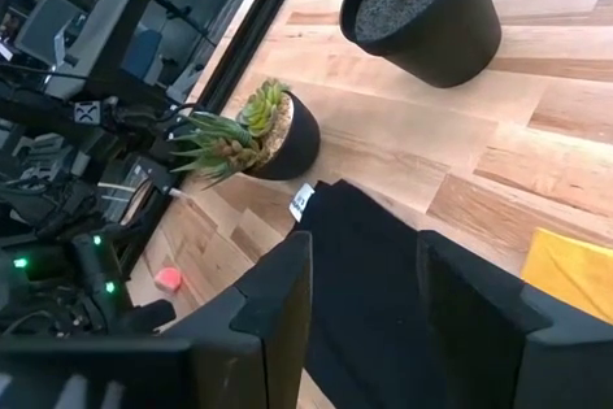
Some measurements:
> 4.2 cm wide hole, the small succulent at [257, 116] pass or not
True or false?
False.
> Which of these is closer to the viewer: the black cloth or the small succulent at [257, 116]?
The black cloth.
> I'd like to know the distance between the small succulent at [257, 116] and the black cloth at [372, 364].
About 26.8 cm.
